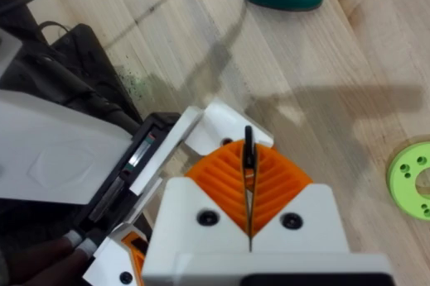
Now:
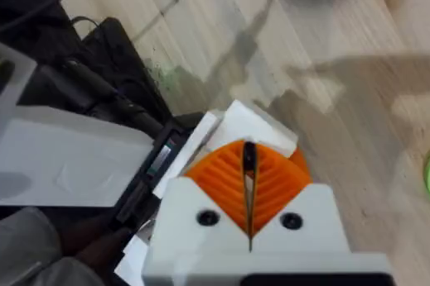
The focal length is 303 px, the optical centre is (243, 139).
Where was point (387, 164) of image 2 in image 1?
[353, 169]
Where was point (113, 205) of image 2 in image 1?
[87, 202]
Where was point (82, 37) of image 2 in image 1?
[50, 43]
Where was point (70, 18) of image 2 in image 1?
[38, 23]
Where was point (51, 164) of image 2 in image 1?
[29, 154]
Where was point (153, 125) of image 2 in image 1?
[131, 123]
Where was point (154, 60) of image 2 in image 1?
[127, 68]
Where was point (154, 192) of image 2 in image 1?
[131, 189]
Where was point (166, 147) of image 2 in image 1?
[145, 142]
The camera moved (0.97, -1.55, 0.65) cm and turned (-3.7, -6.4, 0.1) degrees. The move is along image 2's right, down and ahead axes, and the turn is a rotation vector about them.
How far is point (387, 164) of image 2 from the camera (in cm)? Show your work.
Match in image 1: (353, 169)
Lens distortion: small
Without the rotation = (353, 169) rotated by (3.7, 6.4, -0.1) degrees = (393, 150)
Shift in y = 150 - 164 = -14 px
Pixels from centre = 150 - 139 = 11 px
Depth = (focal length * move down - pixels from centre * move ahead) / shift = (303 * (-1.55) - 11 * 0.65) / (-14) = (-469.65 - 7.15) / (-14) = -476.8 / (-14) = 34.1 cm
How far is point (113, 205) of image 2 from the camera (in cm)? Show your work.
Match in image 1: (87, 202)
Lens distortion: small
Without the rotation = (87, 202) rotated by (3.7, 6.4, -0.1) degrees = (129, 180)
Shift in y = 180 - 205 = -25 px
Pixels from centre = 180 - 139 = 41 px
Depth = (focal length * move down - pixels from centre * move ahead) / shift = (303 * (-1.55) - 41 * 0.65) / (-25) = (-469.65 - 26.65) / (-25) = -496.3 / (-25) = 19.9 cm
